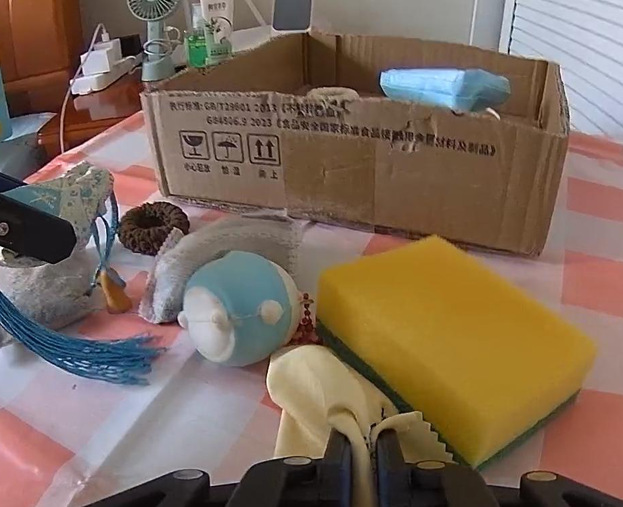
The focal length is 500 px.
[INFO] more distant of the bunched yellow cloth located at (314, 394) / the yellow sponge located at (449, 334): the yellow sponge
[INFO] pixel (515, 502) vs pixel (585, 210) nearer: pixel (515, 502)
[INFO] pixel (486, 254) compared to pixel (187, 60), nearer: pixel (486, 254)
